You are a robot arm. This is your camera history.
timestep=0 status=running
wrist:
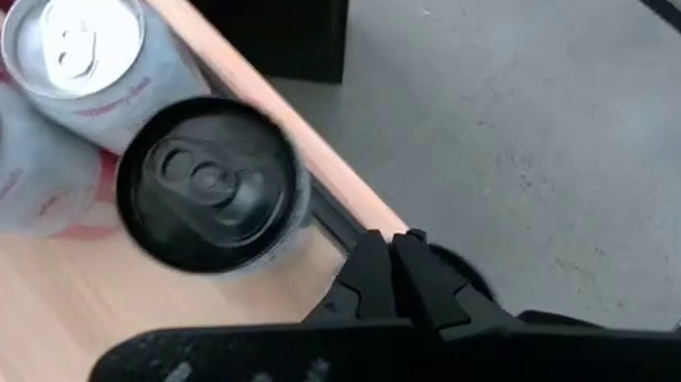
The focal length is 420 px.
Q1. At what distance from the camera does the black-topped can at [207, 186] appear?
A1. Depth: 0.122 metres.

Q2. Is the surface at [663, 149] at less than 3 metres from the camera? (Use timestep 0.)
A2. yes

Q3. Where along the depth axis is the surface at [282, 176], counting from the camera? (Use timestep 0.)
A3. 0.125 metres or so.

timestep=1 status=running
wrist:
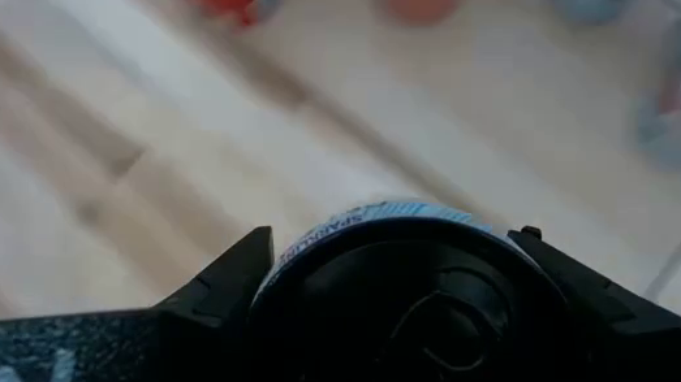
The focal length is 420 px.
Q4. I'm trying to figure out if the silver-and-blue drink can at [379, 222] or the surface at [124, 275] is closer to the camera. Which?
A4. Closer: the silver-and-blue drink can at [379, 222]

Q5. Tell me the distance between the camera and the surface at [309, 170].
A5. Around 0.339 metres.

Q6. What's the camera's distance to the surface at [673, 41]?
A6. I'd estimate 0.263 metres.

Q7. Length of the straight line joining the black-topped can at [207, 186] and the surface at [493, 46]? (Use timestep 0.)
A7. My estimate is 1.333 metres.

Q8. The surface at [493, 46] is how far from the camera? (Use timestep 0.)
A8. Close to 1.269 metres.

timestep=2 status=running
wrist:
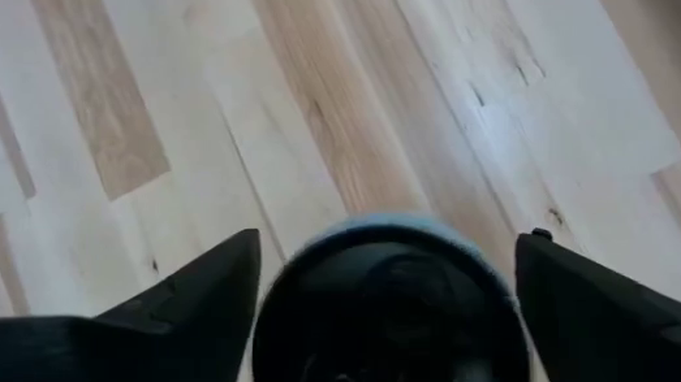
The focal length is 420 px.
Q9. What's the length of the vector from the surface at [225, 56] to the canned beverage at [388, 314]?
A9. Straight line: 0.210 metres.

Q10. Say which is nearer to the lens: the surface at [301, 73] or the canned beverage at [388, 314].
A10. The canned beverage at [388, 314] is nearer the lens.

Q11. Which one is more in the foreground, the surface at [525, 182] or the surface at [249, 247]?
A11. The surface at [249, 247] sits closer.

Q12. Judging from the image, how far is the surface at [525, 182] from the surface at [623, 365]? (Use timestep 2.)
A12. 0.170 metres

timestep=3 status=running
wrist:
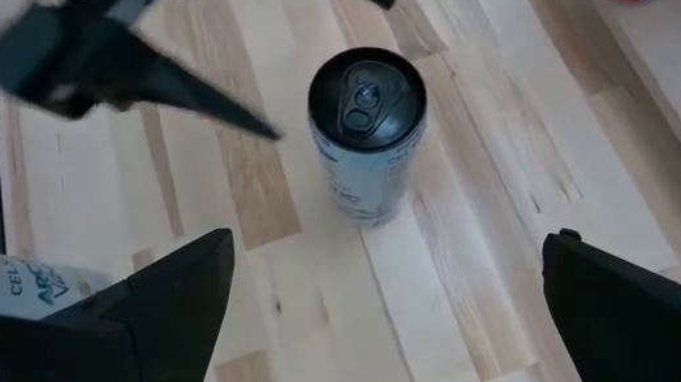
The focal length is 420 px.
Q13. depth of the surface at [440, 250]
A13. Looks like 0.325 metres.

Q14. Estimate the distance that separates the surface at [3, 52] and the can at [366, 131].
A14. It's about 0.135 metres.

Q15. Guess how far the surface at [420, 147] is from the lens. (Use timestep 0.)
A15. Roughly 1.196 metres.

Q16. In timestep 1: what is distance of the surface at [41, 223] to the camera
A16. It's about 0.368 metres away.

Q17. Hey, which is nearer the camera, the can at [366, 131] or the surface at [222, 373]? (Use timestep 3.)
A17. The can at [366, 131] is nearer the lens.

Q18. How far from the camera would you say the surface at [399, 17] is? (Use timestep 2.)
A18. Roughly 0.238 metres.

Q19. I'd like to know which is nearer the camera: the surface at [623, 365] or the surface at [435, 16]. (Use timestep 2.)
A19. The surface at [623, 365] sits closer.

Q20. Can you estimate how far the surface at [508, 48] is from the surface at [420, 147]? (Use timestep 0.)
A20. About 0.435 metres apart.

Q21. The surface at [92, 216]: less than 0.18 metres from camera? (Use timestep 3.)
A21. no

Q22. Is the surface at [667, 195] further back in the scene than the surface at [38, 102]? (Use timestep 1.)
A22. no

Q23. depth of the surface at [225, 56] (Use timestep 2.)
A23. That's 0.256 metres.

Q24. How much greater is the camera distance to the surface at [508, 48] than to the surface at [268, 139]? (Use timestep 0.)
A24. Looks like 1.142 metres.

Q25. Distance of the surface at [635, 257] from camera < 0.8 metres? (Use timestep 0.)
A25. no

